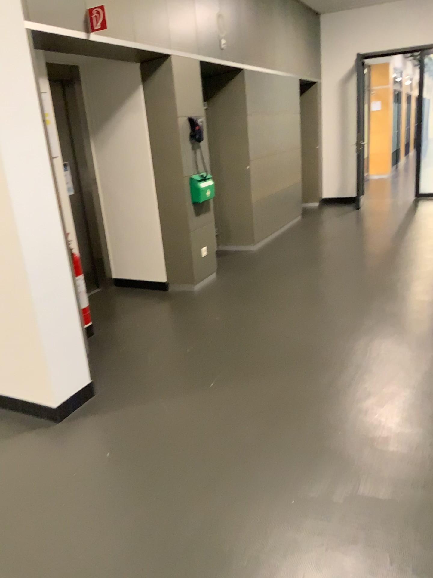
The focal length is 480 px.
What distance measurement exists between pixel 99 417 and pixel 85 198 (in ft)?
8.75

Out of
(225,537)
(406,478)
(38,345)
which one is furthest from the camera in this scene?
(38,345)

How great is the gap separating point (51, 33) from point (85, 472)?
97.9 inches

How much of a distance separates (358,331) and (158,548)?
223cm

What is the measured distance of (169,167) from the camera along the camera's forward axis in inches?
173

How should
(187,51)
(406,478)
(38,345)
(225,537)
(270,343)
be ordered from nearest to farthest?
(225,537), (406,478), (38,345), (270,343), (187,51)

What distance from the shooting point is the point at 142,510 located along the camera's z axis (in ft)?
6.45

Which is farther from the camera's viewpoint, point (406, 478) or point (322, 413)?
point (322, 413)

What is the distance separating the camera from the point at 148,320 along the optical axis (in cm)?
404

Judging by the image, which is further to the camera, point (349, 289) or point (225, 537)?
point (349, 289)

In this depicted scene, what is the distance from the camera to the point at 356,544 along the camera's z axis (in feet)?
5.65

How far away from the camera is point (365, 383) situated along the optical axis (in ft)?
9.14

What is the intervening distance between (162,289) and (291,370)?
205 centimetres

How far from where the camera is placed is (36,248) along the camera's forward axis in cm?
245

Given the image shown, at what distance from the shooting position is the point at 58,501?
2.06 m

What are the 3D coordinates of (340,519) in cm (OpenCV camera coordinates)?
(48, 90, 184)

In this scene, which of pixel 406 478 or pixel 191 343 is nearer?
pixel 406 478

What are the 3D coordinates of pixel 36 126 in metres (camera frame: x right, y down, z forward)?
(-0.89, -0.78, 2.39)

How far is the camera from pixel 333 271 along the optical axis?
16.3 ft

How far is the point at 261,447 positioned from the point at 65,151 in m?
3.41

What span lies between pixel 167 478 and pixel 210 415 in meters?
0.52

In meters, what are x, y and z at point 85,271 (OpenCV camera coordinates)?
(-1.33, -0.12, 4.91)

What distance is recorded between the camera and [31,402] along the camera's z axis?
2.69 metres
